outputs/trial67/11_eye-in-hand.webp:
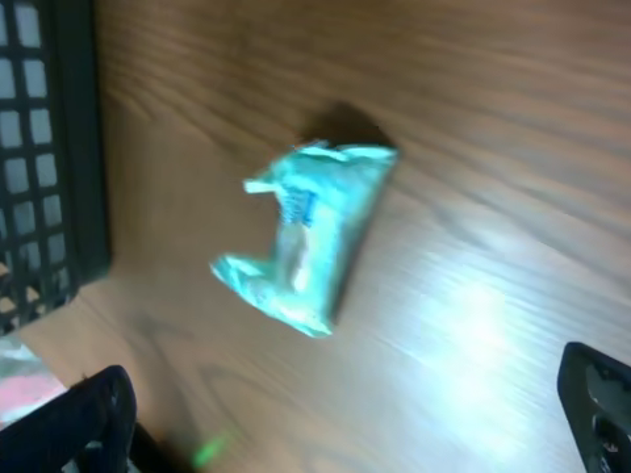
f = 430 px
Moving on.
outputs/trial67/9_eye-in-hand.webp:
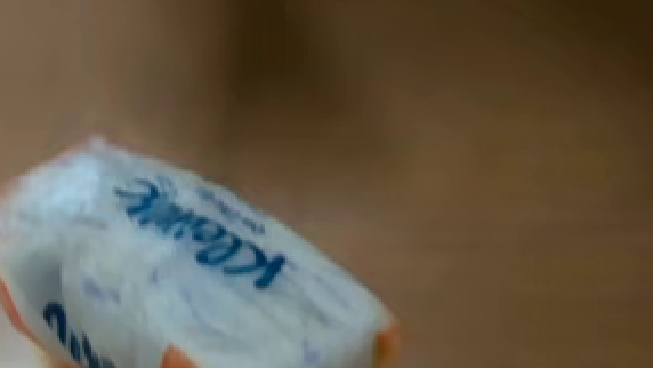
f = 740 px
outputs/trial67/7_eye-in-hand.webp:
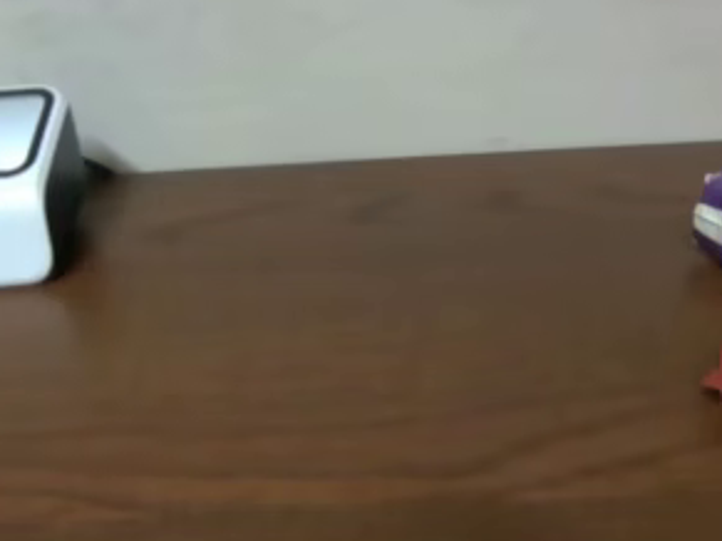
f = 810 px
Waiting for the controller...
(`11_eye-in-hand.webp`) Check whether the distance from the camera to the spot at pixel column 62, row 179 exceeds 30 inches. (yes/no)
no
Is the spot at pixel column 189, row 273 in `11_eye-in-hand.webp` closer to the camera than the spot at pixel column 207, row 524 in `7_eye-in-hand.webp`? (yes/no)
no
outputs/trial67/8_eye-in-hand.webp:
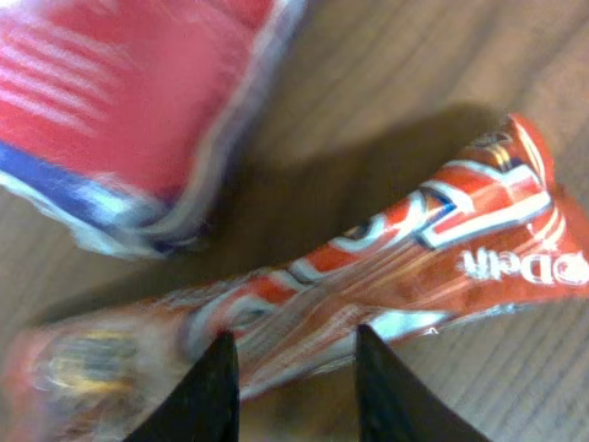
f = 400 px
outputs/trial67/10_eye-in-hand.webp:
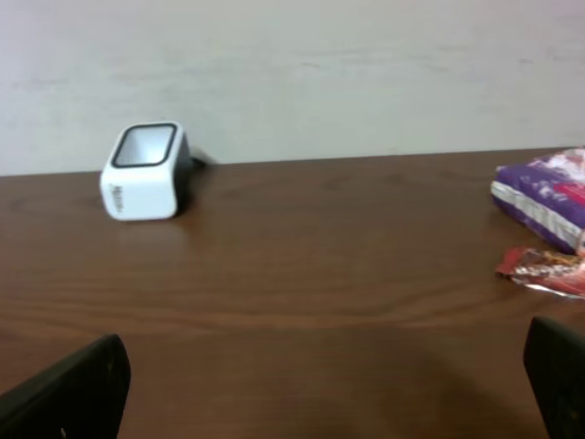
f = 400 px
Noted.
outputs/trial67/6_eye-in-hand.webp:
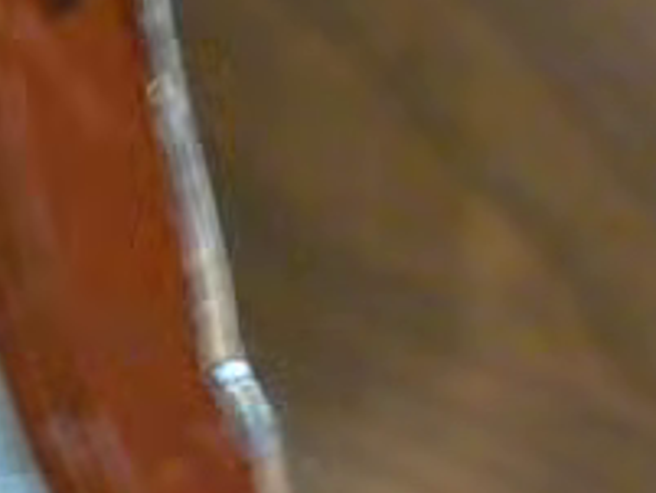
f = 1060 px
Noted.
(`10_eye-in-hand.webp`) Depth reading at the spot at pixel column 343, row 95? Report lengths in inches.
about 22.1 inches
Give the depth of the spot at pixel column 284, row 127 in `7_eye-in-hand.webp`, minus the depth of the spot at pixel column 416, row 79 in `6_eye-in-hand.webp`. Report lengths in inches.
19.0 inches
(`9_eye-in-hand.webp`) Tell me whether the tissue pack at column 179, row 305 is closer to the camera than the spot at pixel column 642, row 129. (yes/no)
yes
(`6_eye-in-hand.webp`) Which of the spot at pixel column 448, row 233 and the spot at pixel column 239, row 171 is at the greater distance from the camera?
the spot at pixel column 448, row 233
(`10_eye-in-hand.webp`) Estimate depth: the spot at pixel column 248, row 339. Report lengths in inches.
about 12.6 inches
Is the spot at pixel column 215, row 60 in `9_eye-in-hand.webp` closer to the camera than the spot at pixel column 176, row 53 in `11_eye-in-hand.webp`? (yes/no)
yes
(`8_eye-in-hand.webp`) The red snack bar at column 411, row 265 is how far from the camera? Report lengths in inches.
about 3.8 inches
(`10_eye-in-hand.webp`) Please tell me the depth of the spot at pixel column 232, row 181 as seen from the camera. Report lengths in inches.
about 22.6 inches
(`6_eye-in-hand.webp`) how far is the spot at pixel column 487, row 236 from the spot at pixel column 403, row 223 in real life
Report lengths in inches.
about 0.5 inches
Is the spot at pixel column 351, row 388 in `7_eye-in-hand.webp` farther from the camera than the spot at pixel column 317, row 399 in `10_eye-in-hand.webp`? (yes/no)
yes
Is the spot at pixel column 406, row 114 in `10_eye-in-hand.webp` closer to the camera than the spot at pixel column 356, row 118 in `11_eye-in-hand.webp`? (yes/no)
no
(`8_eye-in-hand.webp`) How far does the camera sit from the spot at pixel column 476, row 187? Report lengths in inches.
about 3.8 inches
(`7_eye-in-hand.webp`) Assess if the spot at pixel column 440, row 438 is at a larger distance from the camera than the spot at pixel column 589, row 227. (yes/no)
no
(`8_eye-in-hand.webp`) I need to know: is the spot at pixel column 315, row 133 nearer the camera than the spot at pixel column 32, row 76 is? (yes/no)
no
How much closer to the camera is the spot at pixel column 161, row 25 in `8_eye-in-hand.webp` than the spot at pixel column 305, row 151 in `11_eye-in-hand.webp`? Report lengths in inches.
5.2 inches
